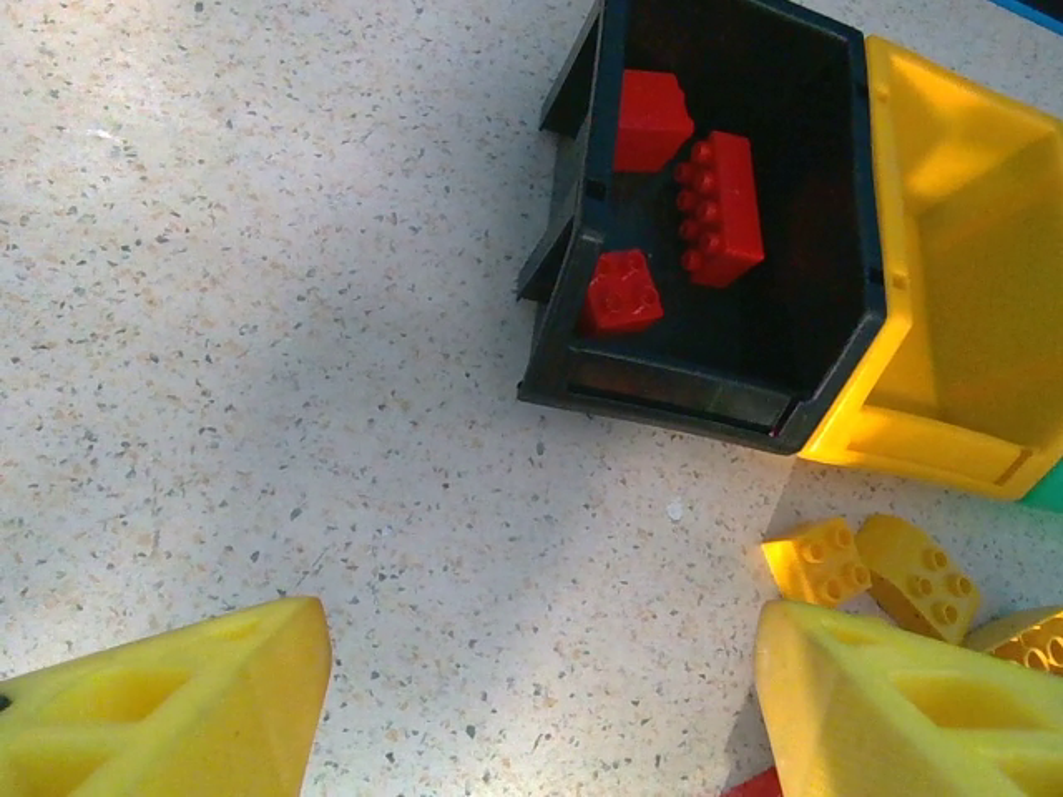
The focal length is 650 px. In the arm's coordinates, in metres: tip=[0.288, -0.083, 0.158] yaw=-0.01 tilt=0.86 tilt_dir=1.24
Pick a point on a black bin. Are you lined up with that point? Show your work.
Black bin: pixel (710, 372)
Spot straight below the gripper: (394, 624)
Gap right in the image ~ 0.103 m
Gap up in the image ~ 0.091 m
Image right, in the arm's axes = (cos(yaw), sin(yaw)) = (cos(-0.01), sin(-0.01)) = (1.000, -0.010)
Image up, in the arm's axes = (-sin(yaw), cos(yaw)) = (0.010, 1.000)
Move = gap right * image right + gap up * image up = 0.103 * (1.000, -0.010) + 0.091 * (0.010, 1.000) = (0.104, 0.090) m
Target = tip + move = (0.288, -0.083) + (0.104, 0.090) = (0.392, 0.007) m
Length of the move = sqrt(0.104**2 + 0.090**2) = 0.138 m
Lined up (within 0.02 m)? 0.138 >= 0.02, so no
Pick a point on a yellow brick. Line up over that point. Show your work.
Yellow brick: pixel (814, 563)
Spot straight below the gripper: (394, 624)
Gap right in the image ~ 0.165 m
Gap up in the image ~ 0.025 m
Image right, in the arm's axes = (cos(yaw), sin(yaw)) = (cos(-0.01), sin(-0.01)) = (1.000, -0.010)
Image up, in the arm's axes = (-sin(yaw), cos(yaw)) = (0.010, 1.000)
Move = gap right * image right + gap up * image up = 0.165 * (1.000, -0.010) + 0.025 * (0.010, 1.000) = (0.165, 0.023) m
Target = tip + move = (0.288, -0.083) + (0.165, 0.023) = (0.453, -0.060) m
Length of the move = sqrt(0.165**2 + 0.023**2) = 0.167 m
Lined up before moving (within 0.02 m)? 0.167 >= 0.02, so no
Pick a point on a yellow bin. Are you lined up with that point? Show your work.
Yellow bin: pixel (950, 399)
Spot straight below the gripper: (394, 624)
Gap right in the image ~ 0.270 m
Gap up in the image ~ 0.110 m
Image right, in the arm's axes = (cos(yaw), sin(yaw)) = (cos(-0.01), sin(-0.01)) = (1.000, -0.010)
Image up, in the arm's axes = (-sin(yaw), cos(yaw)) = (0.010, 1.000)
Move = gap right * image right + gap up * image up = 0.270 * (1.000, -0.010) + 0.110 * (0.010, 1.000) = (0.271, 0.107) m
Target = tip + move = (0.288, -0.083) + (0.271, 0.107) = (0.559, 0.024) m
Length of the move = sqrt(0.271**2 + 0.107**2) = 0.291 m
Lined up (within 0.02 m)? 0.291 >= 0.02, so no
